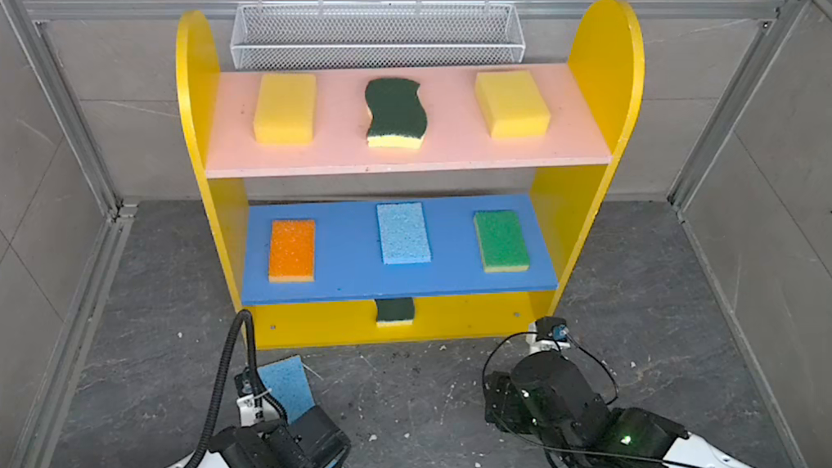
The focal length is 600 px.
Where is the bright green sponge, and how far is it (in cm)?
(502, 245), 94.4 cm
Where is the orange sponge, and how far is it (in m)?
(292, 243), 0.947 m
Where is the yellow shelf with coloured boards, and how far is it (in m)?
(398, 203), 1.007 m
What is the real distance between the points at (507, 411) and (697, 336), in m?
0.505
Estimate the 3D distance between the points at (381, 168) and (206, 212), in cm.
22.8
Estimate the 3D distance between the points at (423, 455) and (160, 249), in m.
0.631
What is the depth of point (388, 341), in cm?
101.9
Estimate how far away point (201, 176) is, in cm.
70.2
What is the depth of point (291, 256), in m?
0.932
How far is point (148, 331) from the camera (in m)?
1.036
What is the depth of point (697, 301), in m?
1.078
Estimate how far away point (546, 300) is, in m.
0.954
